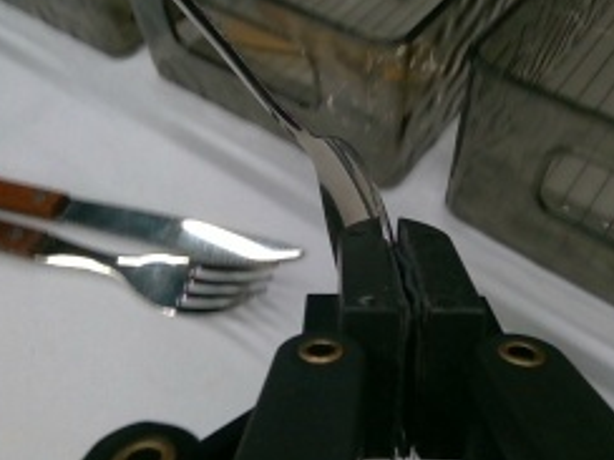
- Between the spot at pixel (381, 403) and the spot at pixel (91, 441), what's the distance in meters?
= 0.146
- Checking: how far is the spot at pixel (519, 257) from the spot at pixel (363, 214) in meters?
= 0.108
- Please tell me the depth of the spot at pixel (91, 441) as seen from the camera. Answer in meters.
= 0.188
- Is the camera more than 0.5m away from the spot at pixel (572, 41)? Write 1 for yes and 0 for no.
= 0
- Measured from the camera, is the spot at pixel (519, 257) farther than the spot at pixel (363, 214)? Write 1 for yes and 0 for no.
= 1
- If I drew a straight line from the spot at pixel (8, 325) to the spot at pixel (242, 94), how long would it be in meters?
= 0.134
